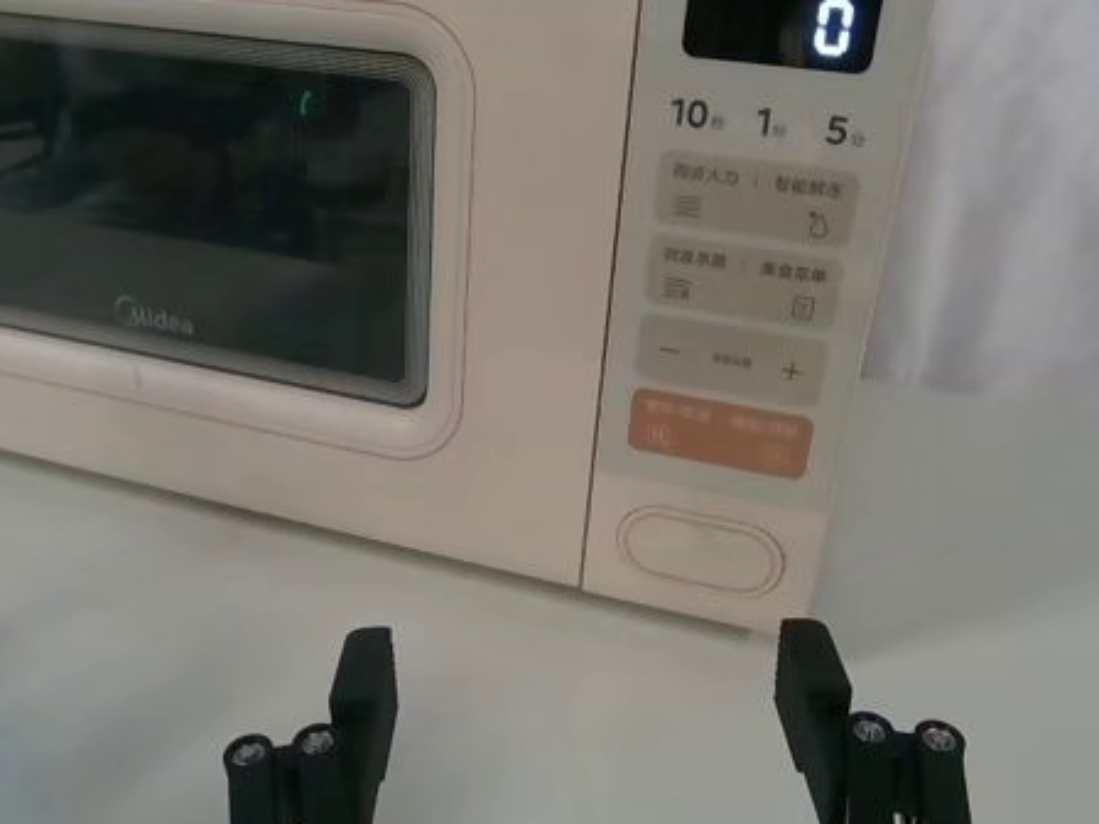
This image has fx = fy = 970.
How long is it, the button? Use meters.

Around 0.058 m

